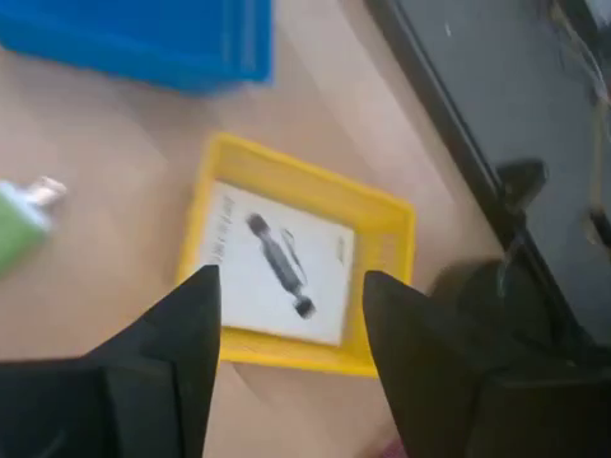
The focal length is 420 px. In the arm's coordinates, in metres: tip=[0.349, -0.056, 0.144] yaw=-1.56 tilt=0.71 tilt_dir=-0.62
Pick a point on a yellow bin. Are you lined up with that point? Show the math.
Yellow bin: pixel (388, 239)
Where the gripper would land if lowered straight down: (158, 304)
Offset right in the picture ≈ 0.147 m
Offset up in the picture ≈ 0.044 m
Picture right, in the arm's axes = (cos(yaw), sin(yaw)) = (cos(-1.56), sin(-1.56)) = (0.011, -1.000)
Picture up, in the arm's axes = (-sin(yaw), cos(yaw)) = (1.000, 0.011)
Move = offset right × picture right + offset up × picture up = 0.147 × (0.011, -1.000) + 0.044 × (1.000, 0.011) = (0.046, -0.147) m
New position = tip + move = (0.349, -0.056) + (0.046, -0.147) = (0.395, -0.203) m
Distance to move = √(0.046² + (-0.147)²) = 0.154 m
Lined up (within 0.02 m)? 0.154 ≥ 0.02, so no
